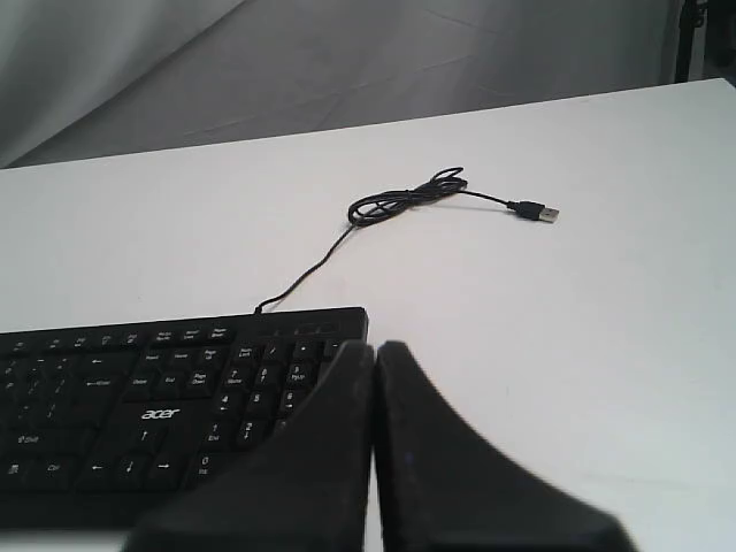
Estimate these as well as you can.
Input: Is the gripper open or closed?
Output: The gripper looks closed, with its two fingers together.
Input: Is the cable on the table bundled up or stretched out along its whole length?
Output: Most of the cable is bundled up in a coil.
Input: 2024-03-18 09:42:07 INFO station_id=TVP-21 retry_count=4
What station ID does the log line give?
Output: The station ID in the log line is TVP-21.
Input: How far away from the viewer does the spot at column 620, row 82 sit? Roughly is fine.
Output: Approximately 1046 millimeters.
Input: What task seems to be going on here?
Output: Possibly handling a keyboard and its cable
